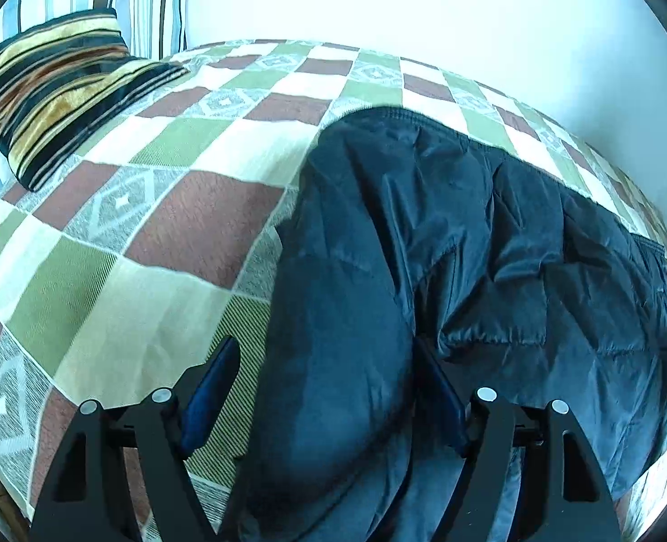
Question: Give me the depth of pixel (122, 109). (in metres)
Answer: approximately 0.311 metres

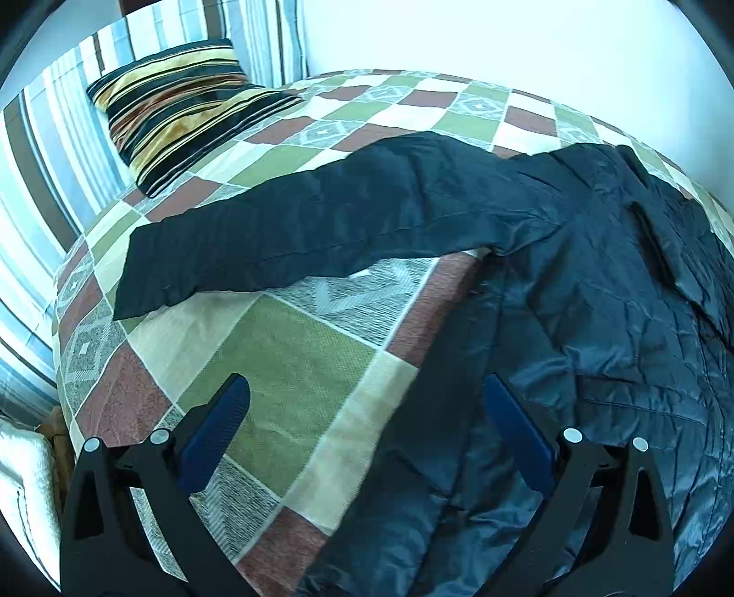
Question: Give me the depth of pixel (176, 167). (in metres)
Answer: approximately 0.388 metres

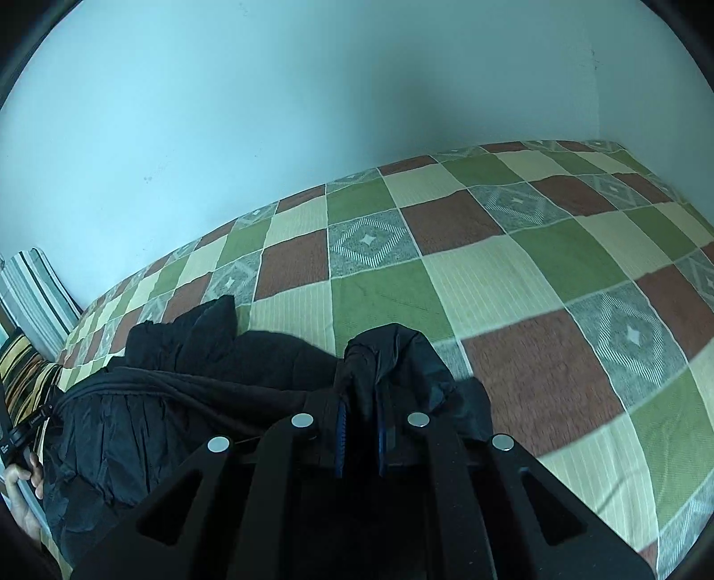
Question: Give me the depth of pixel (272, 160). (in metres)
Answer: approximately 0.494 metres

